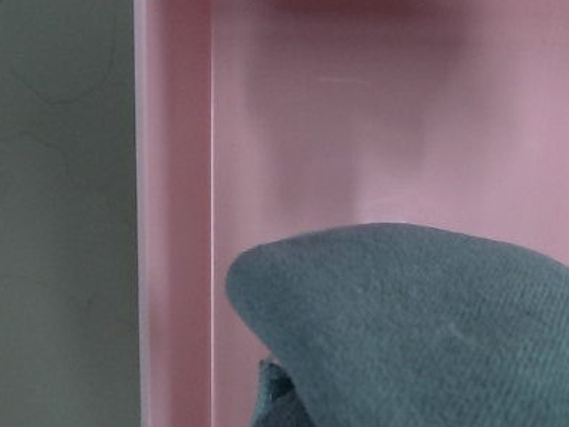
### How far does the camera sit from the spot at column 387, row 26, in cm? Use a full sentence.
From where the picture was taken, the spot at column 387, row 26 is about 33.4 centimetres away.

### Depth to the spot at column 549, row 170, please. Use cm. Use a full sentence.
From the viewpoint of this photo, the spot at column 549, row 170 is 34.3 centimetres away.

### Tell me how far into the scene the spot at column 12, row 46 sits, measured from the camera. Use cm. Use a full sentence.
The estimated depth of the spot at column 12, row 46 from the camera is 34.9 centimetres.

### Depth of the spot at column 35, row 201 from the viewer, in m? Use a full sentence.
From the viewpoint of this photo, the spot at column 35, row 201 is 0.364 metres away.

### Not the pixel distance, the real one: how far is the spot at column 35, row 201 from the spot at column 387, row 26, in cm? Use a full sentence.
Measured in 3D, the distance from the spot at column 35, row 201 to the spot at column 387, row 26 is 20.8 centimetres.

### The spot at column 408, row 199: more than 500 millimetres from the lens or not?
No

